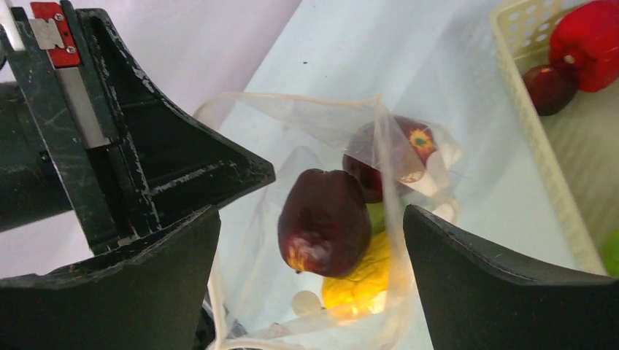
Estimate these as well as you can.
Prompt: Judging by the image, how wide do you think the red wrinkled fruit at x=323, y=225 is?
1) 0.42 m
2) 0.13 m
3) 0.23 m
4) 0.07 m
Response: 4

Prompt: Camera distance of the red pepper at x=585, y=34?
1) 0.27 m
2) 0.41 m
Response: 1

